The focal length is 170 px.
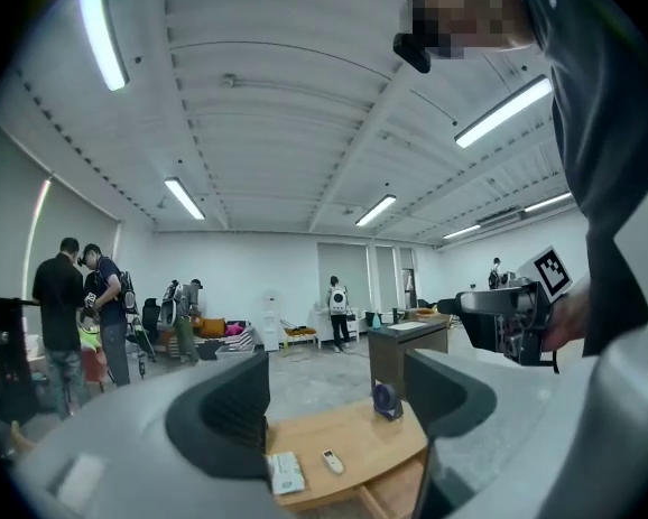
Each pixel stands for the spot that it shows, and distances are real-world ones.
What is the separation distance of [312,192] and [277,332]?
9.405 feet

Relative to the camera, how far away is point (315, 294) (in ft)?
12.855

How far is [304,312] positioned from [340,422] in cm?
315.6

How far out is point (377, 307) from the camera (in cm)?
429.5

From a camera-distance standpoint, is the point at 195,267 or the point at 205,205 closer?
the point at 205,205

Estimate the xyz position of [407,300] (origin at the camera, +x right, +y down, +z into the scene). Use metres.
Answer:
(2.547, 1.258, 4.708)

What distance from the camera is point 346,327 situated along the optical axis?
324.4 cm

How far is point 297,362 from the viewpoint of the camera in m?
2.515

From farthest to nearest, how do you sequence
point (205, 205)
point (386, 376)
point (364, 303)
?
point (364, 303) > point (205, 205) > point (386, 376)

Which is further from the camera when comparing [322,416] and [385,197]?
[385,197]

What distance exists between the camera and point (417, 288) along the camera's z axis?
4.728 m

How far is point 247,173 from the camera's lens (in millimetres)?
2200

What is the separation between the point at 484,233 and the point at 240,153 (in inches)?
230.70

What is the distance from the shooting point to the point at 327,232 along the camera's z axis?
4.112m

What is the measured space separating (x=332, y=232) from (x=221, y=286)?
2.836m

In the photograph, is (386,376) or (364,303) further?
(364,303)

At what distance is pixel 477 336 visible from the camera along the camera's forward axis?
0.611ft

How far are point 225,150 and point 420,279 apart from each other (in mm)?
5603

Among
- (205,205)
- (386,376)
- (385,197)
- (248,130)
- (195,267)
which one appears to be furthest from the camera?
(195,267)

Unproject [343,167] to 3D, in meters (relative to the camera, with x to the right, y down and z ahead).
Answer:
(0.238, -1.182, 2.025)

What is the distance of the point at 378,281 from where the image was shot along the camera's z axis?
176.76 inches

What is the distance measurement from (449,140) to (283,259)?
3.700 metres

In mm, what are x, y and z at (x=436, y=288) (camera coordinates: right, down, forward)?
(3737, 940, 4881)
